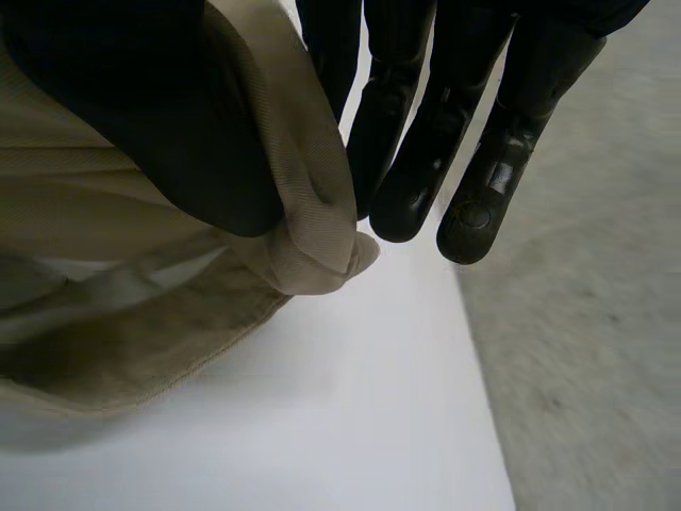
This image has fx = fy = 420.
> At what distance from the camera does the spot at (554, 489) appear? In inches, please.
18.4 in
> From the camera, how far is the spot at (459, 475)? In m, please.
0.423 m
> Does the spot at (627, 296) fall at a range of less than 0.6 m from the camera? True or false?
true
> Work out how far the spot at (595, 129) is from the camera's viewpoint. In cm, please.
55.4 cm
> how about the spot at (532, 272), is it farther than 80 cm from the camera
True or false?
false
